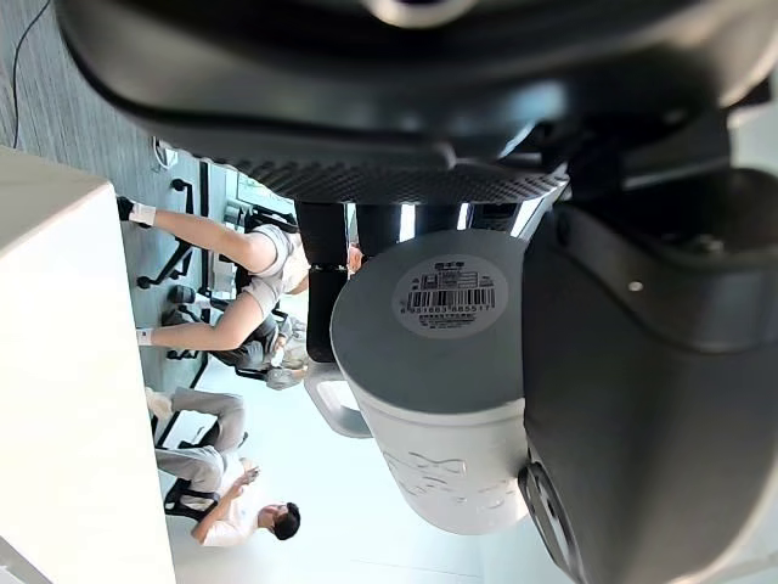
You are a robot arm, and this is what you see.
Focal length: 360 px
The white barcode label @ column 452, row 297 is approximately 28mm in width.
